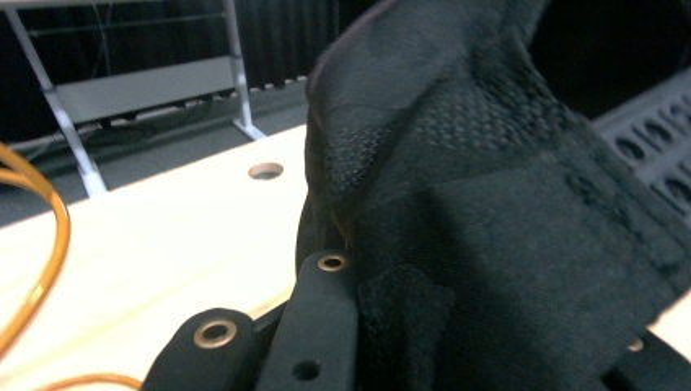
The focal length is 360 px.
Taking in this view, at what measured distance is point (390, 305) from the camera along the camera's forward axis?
69 millimetres

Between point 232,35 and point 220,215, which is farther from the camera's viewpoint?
point 232,35

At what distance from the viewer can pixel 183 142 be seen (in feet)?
6.014

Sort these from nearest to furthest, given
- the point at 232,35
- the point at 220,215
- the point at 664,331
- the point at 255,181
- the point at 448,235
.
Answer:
the point at 448,235 → the point at 664,331 → the point at 220,215 → the point at 255,181 → the point at 232,35

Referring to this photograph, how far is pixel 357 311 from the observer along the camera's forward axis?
69mm

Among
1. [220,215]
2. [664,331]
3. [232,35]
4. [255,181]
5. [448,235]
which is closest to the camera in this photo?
[448,235]

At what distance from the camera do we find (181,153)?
1742 millimetres

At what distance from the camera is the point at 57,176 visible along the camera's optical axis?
5.025 feet

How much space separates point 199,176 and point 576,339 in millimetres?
496

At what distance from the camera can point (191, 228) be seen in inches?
15.77

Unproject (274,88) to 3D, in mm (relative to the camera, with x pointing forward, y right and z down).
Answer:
(2468, -497, -749)

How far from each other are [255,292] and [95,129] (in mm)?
1942

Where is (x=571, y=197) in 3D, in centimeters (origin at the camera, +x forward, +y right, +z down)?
(6.1, 3.9, 0.0)

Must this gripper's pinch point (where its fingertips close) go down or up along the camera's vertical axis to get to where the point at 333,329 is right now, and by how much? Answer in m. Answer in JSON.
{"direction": "down", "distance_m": 0.016}

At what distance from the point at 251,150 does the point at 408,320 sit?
0.512 meters

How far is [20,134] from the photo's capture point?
5.278 feet

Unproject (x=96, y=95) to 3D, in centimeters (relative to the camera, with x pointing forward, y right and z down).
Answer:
(142.1, -100.8, -40.8)

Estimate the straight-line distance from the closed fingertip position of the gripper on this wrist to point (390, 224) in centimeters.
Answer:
4.3

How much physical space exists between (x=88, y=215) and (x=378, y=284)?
46.3cm

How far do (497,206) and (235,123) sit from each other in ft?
6.764

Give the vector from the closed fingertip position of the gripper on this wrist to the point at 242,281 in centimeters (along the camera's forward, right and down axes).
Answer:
(22.8, -11.0, 7.5)

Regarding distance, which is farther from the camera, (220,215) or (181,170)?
(181,170)

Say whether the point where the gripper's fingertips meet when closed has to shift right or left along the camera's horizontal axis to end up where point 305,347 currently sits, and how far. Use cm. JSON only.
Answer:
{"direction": "left", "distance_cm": 1.6}

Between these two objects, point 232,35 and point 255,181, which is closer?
point 255,181

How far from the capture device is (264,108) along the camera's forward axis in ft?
7.162

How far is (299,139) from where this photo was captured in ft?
1.894
